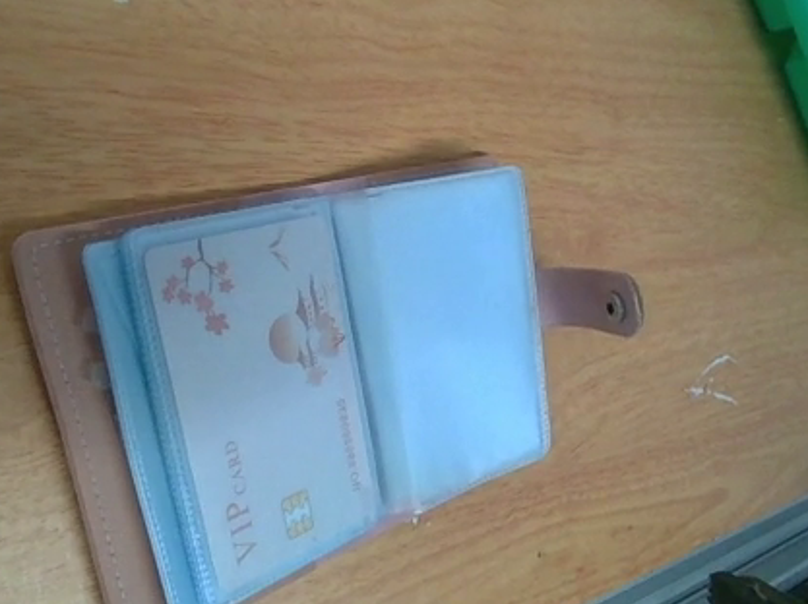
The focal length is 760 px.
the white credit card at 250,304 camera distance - 186mm
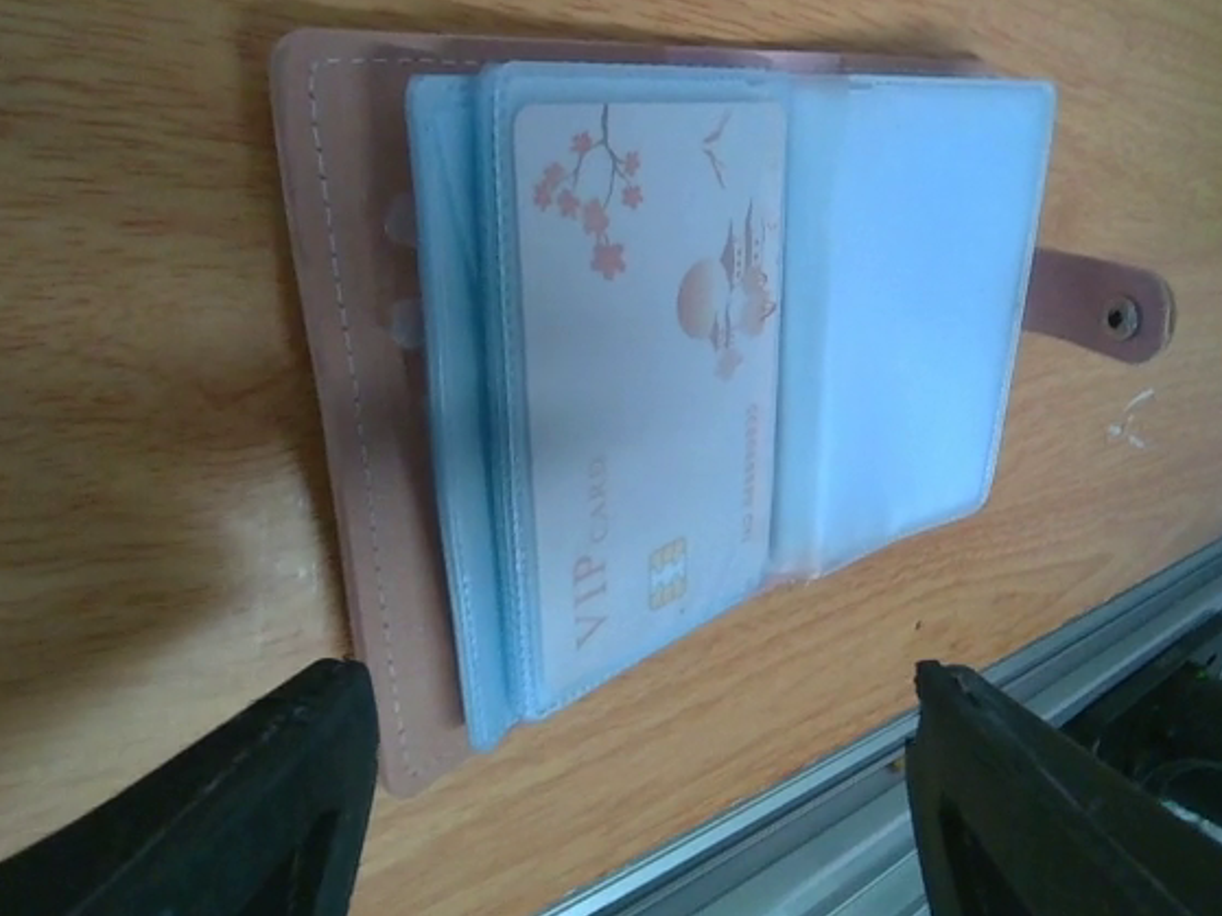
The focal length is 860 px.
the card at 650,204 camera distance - 122mm
